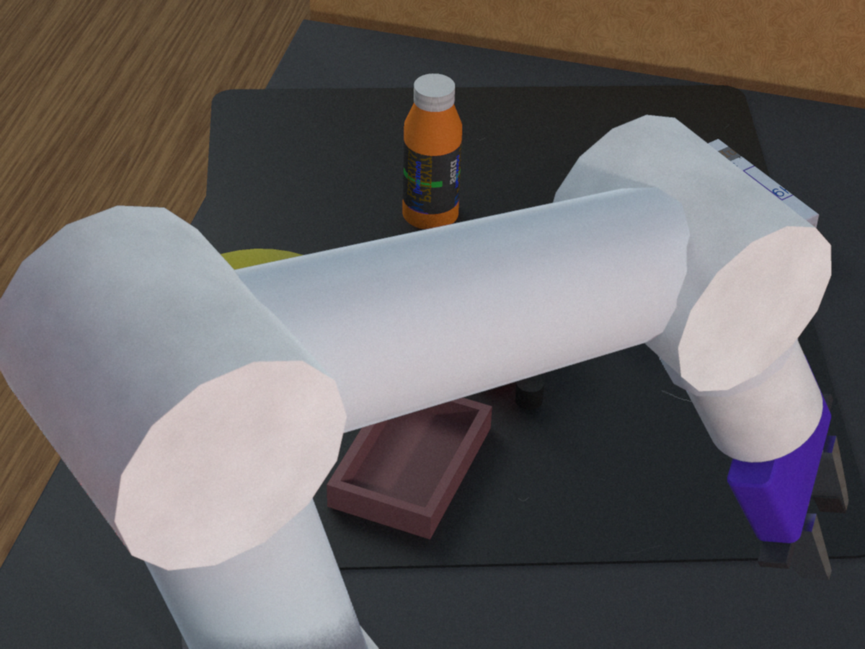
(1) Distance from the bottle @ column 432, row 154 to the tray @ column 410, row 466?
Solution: It's about 0.26 meters.
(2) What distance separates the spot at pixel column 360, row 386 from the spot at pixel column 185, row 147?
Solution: 2.29 meters or so.
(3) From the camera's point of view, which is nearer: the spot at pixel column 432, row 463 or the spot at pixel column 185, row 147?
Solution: It looks like the spot at pixel column 432, row 463 is nearer.
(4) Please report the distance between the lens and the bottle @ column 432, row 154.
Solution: Approximately 1.41 meters.
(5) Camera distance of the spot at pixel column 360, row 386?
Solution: About 0.73 meters from the camera.
